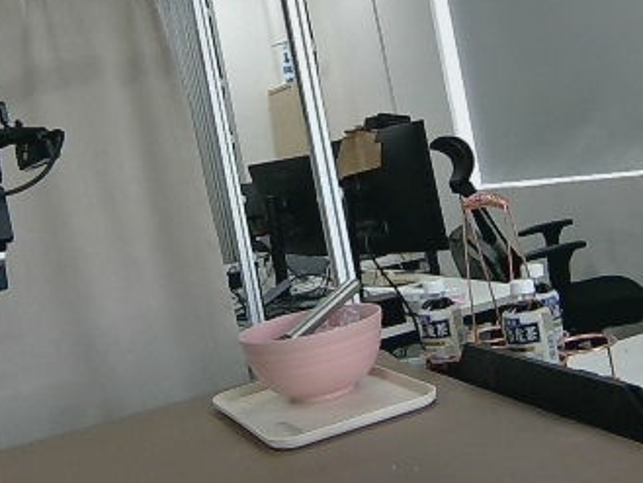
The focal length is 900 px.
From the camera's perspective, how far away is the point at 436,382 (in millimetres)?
1199

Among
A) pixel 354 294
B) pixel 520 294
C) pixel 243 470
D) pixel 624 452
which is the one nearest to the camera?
pixel 624 452

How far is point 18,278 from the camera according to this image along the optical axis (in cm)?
186.9

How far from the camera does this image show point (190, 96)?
6.773 ft

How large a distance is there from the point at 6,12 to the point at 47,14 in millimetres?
83

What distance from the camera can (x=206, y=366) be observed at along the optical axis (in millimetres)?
2001

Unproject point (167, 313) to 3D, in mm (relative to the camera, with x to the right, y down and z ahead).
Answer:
(-332, 154, 1974)

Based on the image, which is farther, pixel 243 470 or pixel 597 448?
pixel 243 470

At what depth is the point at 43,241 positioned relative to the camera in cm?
188.8

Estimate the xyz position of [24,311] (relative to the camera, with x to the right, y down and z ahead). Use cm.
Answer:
(-60.5, 14.1, 187.0)

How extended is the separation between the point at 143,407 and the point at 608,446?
4.174 feet

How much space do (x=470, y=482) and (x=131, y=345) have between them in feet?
4.028

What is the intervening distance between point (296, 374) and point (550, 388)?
336 millimetres

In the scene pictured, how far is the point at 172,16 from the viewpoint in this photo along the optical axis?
207.5 centimetres

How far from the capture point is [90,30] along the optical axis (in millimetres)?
1931

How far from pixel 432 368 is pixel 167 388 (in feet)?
2.805

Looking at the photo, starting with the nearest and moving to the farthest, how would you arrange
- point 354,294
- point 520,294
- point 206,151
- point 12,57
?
point 520,294 < point 354,294 < point 12,57 < point 206,151

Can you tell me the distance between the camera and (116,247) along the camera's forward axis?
1.939 metres

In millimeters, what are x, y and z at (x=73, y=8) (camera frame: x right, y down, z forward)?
(-536, -502, 1919)

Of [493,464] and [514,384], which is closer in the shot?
[493,464]

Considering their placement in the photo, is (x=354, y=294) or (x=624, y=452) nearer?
(x=624, y=452)

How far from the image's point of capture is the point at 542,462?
0.853 m

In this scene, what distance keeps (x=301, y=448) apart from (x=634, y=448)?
1.200ft
